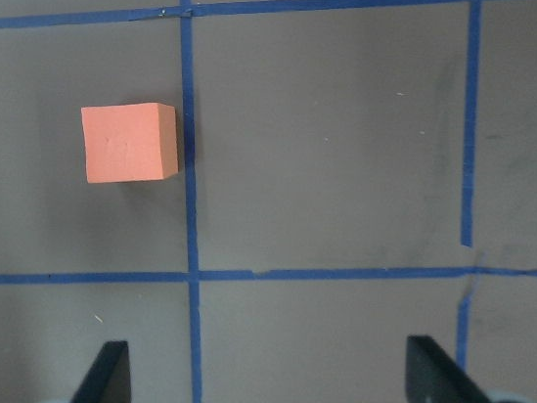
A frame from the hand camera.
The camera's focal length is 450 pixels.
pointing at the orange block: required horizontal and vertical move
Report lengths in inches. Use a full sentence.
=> The end effector points straight at the orange block after shifting 3.6 inches to the left and 2.9 inches up.
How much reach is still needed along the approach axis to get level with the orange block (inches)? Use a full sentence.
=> Moving straight along its axis, the tool tip reaches the level of the orange block after 7.6 inches.
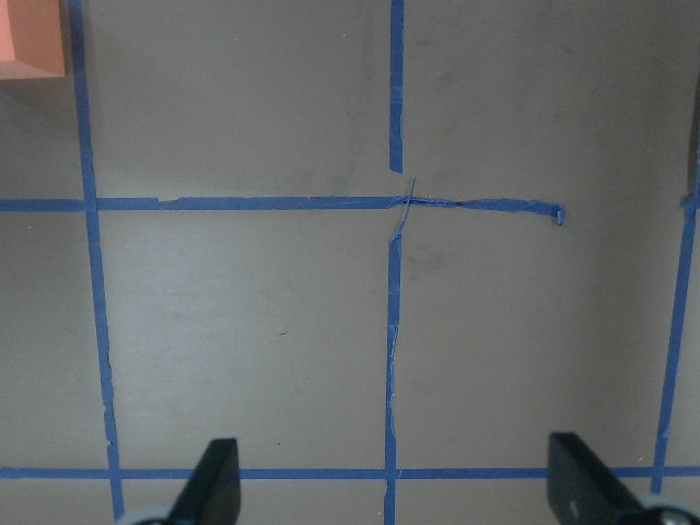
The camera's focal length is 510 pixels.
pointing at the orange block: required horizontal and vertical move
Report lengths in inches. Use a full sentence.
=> The end effector points straight at the orange block after shifting 9.2 inches to the left and 8.0 inches up.
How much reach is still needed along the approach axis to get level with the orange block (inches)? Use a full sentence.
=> Moving straight along its axis, the tool tip reaches the level of the orange block after 8.0 inches.
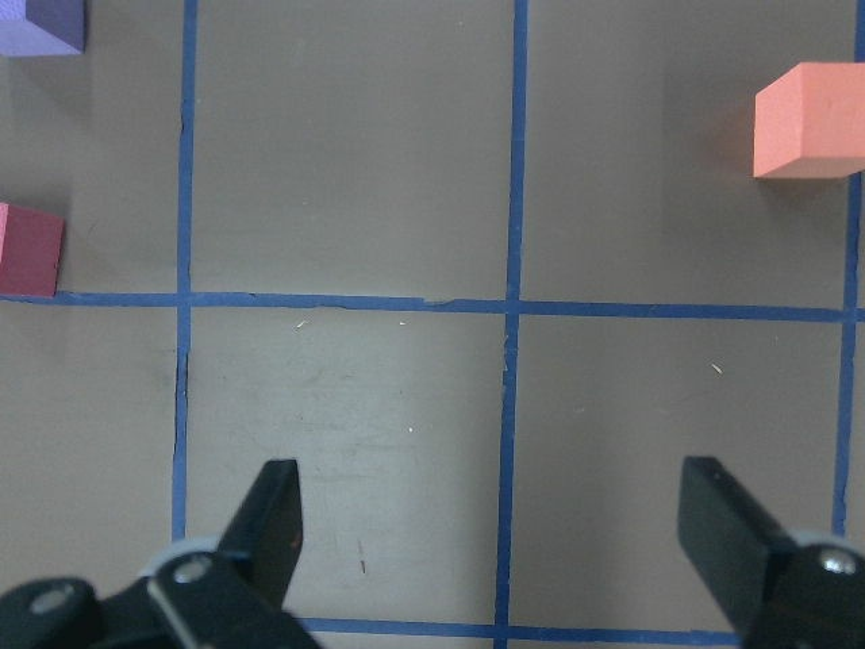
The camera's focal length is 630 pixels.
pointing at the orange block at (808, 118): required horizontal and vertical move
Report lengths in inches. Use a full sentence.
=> The end effector points straight at the orange block at (808, 118) after shifting 8.1 inches to the right and 4.5 inches up.
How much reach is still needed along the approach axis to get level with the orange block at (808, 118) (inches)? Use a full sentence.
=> Moving straight along its axis, the tool tip reaches the level of the orange block at (808, 118) after 10.2 inches.
